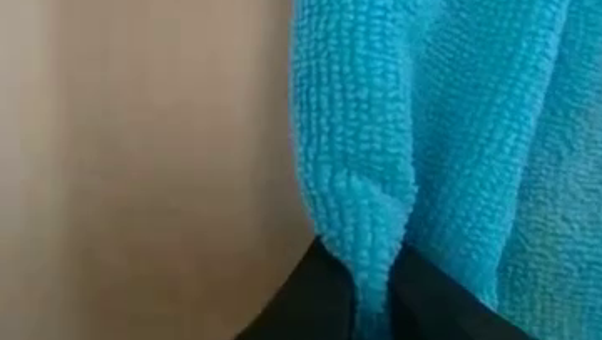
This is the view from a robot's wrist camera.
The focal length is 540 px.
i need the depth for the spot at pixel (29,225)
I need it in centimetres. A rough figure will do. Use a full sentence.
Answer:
From the viewpoint of this photo, the spot at pixel (29,225) is 10 cm away.
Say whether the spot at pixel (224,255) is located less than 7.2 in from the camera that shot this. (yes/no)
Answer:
yes
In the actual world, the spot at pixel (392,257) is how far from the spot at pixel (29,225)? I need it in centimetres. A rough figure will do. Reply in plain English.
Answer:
Straight-line distance, the spot at pixel (392,257) to the spot at pixel (29,225): 7 cm.
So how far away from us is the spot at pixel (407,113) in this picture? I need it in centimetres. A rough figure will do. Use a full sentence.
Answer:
The distance between the lens and the spot at pixel (407,113) is 10 cm.
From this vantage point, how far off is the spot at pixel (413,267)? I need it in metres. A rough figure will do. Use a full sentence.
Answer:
The range from the camera to the spot at pixel (413,267) is 0.08 m.
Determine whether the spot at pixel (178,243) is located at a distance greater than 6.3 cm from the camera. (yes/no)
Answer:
yes
